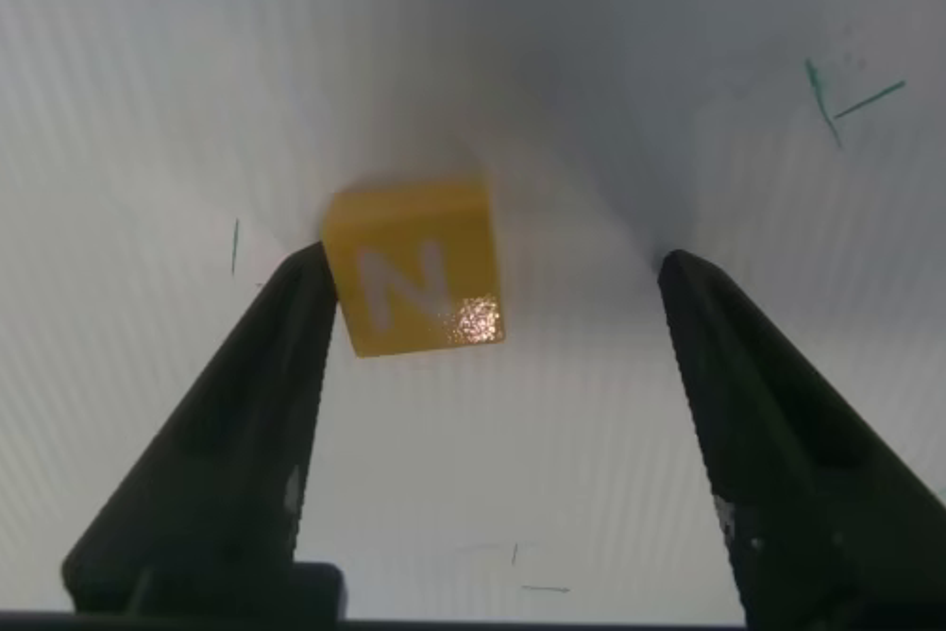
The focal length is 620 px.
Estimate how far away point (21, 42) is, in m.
0.105
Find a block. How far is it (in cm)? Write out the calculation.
Location: (406, 233)
Edge pixels: (402, 185), (421, 350)
Span in pixels = sqrt((421 - 402)**2 + (350 - 185)**2) = 166 px
Physical span ~ 3.1 cm
Distance from the camera = focal length * physical span / span in pixels = 620 * 3.1 / 166 = 11.6 cm
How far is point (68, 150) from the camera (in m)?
0.115
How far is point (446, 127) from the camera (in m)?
0.111
